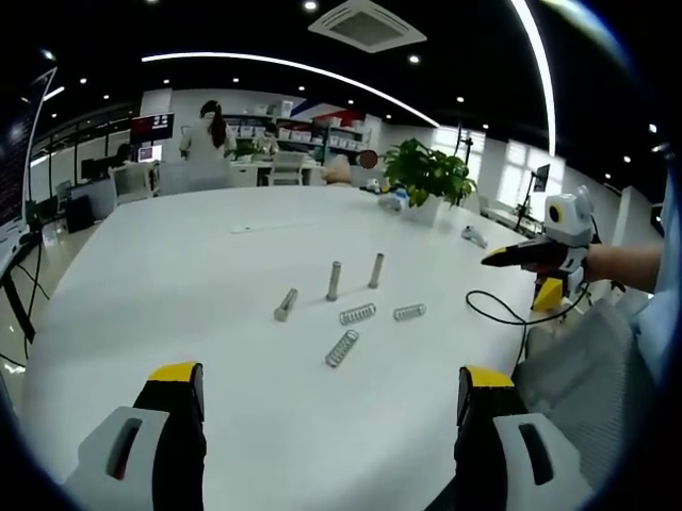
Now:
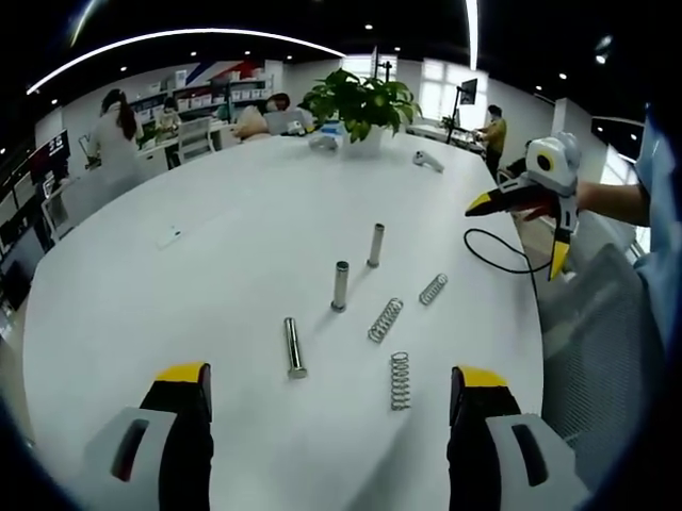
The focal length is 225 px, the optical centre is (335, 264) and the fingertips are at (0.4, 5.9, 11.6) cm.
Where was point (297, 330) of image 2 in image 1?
[295, 298]
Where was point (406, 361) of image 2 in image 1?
[356, 342]
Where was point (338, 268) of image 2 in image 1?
[334, 266]
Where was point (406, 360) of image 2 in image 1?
[357, 341]
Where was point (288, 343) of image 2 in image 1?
[285, 300]
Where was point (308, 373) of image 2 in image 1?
[287, 319]
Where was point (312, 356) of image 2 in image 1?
[297, 314]
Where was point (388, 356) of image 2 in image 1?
[344, 332]
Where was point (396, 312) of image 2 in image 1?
[368, 313]
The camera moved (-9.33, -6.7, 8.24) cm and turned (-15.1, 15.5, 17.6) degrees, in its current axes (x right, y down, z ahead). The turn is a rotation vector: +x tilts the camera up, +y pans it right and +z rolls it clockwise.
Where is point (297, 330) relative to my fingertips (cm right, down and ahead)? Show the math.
In image 1: (295, 298)
Lens distortion: small
Corrected for the turn = (295, 298) rotated by (15.1, -15.5, -17.6) degrees = (233, 260)
Parallax in y = 260 - 330 = -70 px
Pixels from centre = 260 - 264 = -4 px
Depth = (focal length * move down - pixels from centre * move ahead) / parallax = (225 * (-6.7) - (-4) * 8.24) / (-70) = (-1507.5 - (-32.96)) / (-70) = -1474.54 / (-70) = 21.1 cm
Right of the camera ~ -3.7 cm
Down from the camera ~ 6.4 cm
Offset = (right, down, depth) - fingertips = (-3.7, 6.4, 21.1) - (0.4, 5.9, 11.6) = (-4.1, 0.5, 9.5) cm
Is that point where the fingertips would close? no
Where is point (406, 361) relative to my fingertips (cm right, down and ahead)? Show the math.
In image 1: (356, 342)
Lens distortion: small
Corrected for the turn = (356, 342) rotated by (15.1, -15.5, -17.6) degrees = (309, 280)
Parallax in x = 309 - 406 = -97 px
Pixels from centre = 309 - 335 = -26 px
Depth = (focal length * move right - pixels from centre * move ahead) / parallax = (225 * (-9.33) - (-26) * 8.24) / (-97) = (-2099.25 - (-214.24)) / (-97) = -1885.01 / (-97) = 19.4 cm
Right of the camera ~ 6.9 cm
Down from the camera ~ 9.3 cm
Offset = (right, down, depth) - fingertips = (6.9, 9.3, 19.4) - (0.4, 5.9, 11.6) = (6.5, 3.4, 7.8) cm
Is that point where the fingertips would close? no
